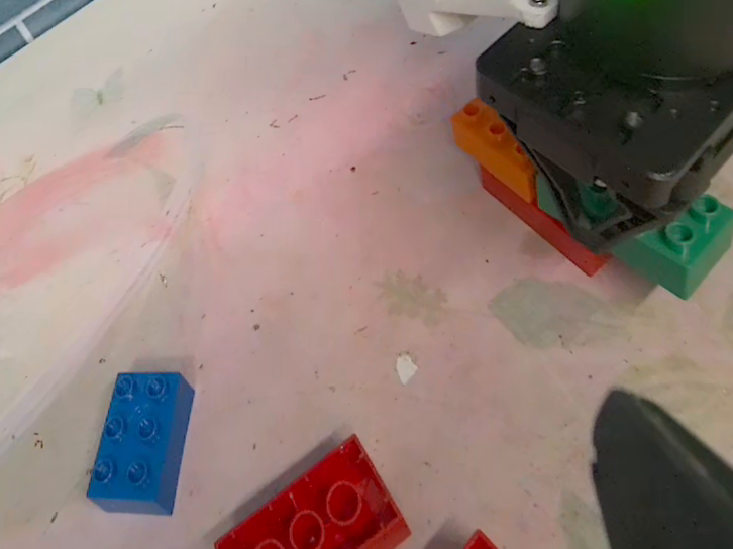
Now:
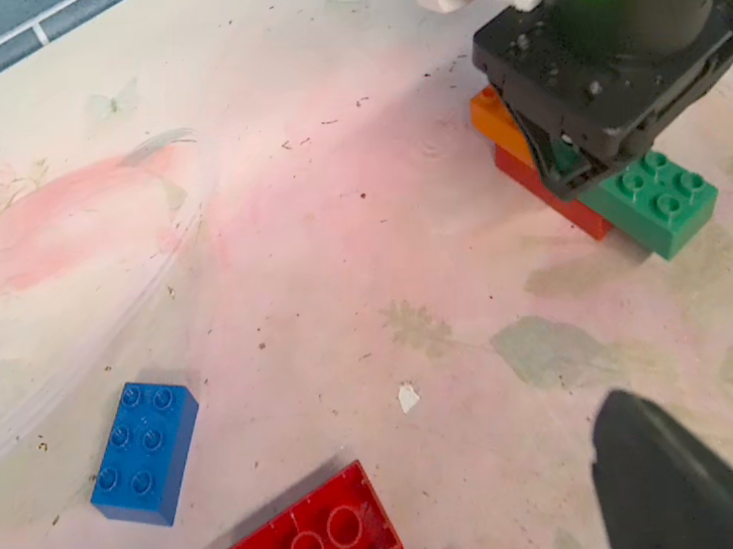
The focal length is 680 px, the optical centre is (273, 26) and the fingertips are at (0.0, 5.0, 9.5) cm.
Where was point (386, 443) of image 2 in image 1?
[384, 415]
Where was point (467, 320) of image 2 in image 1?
[463, 286]
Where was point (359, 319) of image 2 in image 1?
[354, 293]
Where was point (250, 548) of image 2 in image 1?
[249, 531]
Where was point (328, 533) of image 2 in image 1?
[328, 511]
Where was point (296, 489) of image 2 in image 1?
[295, 468]
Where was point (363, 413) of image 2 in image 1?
[360, 387]
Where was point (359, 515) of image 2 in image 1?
[359, 490]
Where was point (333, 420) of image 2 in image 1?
[330, 396]
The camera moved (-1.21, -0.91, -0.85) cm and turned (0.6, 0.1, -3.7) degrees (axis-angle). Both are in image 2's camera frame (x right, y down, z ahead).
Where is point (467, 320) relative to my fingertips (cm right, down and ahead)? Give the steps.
In image 1: (463, 286)
Lens distortion: small
With the camera's turn undone = (463, 286) rotated by (-0.6, -0.1, 3.7) degrees = (445, 306)
Disparity in x = 445 - 467 = -22 px
Pixels from centre = 445 - 273 = 172 px
Depth = (focal length * move right - pixels from centre * move ahead) / disparity = (680 * (-1.21) - 172 * (-0.85)) / (-22) = (-822.8 - (-146.2)) / (-22) = -676.6 / (-22) = 30.8 cm
Right of the camera: about 8.8 cm
Down from the camera: about 12.4 cm
From the fingertips = (right, down, depth) - fingertips = (8.8, 12.4, 30.8) - (0.0, 5.0, 9.5) = (8.8, 7.4, 21.3) cm
If I closed now, would that point be between the fingertips? no
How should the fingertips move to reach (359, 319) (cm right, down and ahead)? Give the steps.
In image 1: (354, 293)
Lens distortion: small
With the camera's turn undone = (354, 293) rotated by (-0.6, -0.1, 3.7) degrees = (335, 306)
Disparity in x = 335 - 359 = -24 px
Pixels from centre = 335 - 273 = 62 px
Depth = (focal length * move right - pixels from centre * move ahead) / disparity = (680 * (-1.21) - 62 * (-0.85)) / (-24) = (-822.8 - (-52.7)) / (-24) = -770.1 / (-24) = 32.1 cm
Right of the camera: about 4.1 cm
Down from the camera: about 12.9 cm
From the fingertips = (right, down, depth) - fingertips = (4.1, 12.9, 32.1) - (0.0, 5.0, 9.5) = (4.1, 7.9, 22.6) cm
If I closed now, would that point be between the fingertips? no
